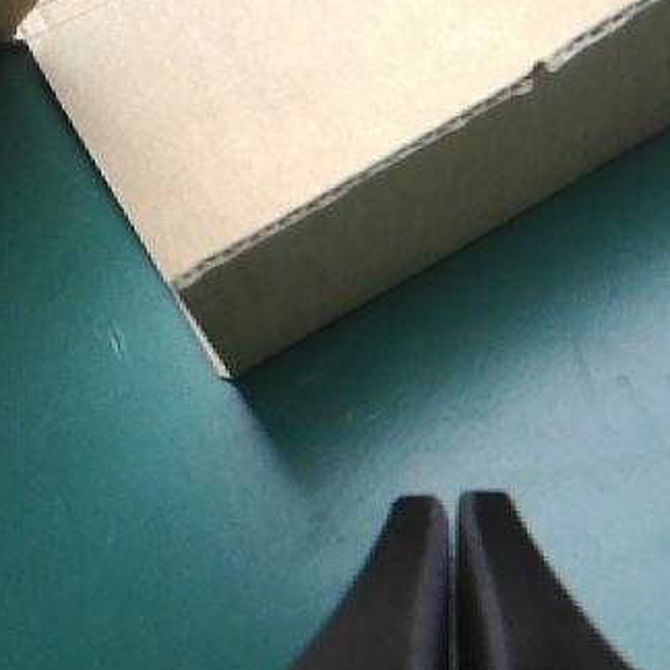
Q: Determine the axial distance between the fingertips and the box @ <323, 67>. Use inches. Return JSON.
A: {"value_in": 5.9}
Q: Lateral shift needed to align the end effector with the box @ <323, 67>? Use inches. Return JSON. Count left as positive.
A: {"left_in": 1.2}
